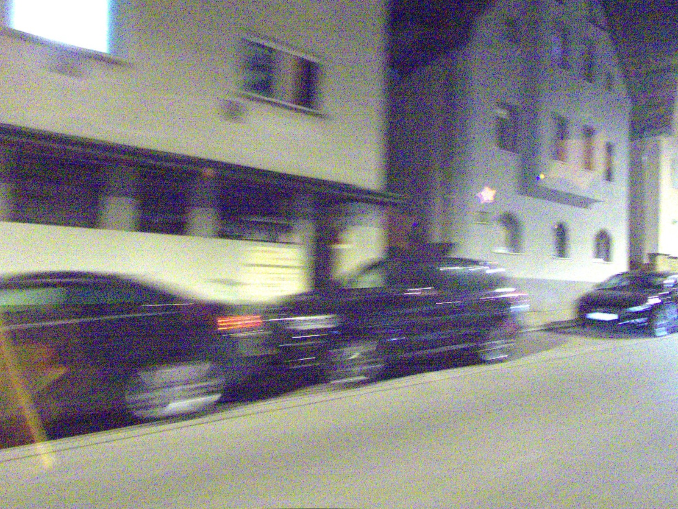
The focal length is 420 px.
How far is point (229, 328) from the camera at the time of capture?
15.2 ft

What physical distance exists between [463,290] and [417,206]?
7.07 meters

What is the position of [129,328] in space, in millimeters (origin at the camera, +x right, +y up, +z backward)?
(-1996, -671, -3856)

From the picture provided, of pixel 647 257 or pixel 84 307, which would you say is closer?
pixel 84 307

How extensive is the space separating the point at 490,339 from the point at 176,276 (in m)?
5.71

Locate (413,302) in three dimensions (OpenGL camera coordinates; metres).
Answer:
(1.05, -0.65, -5.96)

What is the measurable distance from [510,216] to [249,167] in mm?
8884

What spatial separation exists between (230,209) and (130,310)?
12322mm

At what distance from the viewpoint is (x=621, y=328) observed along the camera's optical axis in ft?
35.3

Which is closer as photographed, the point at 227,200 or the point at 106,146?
the point at 106,146

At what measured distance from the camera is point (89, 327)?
366 cm

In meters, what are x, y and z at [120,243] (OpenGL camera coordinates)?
(-3.90, 0.18, -7.23)

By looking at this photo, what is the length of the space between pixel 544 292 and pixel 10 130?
14892mm

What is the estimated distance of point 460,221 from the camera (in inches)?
492

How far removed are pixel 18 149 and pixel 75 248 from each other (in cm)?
170

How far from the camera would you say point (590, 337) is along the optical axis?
31.2 feet

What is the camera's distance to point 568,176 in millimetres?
14713

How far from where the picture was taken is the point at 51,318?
350 cm

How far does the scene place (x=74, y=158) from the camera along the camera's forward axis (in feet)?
22.6

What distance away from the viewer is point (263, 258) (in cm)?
880

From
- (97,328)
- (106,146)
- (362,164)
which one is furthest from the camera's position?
(362,164)

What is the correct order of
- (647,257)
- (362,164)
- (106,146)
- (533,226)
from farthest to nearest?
(647,257) → (533,226) → (362,164) → (106,146)
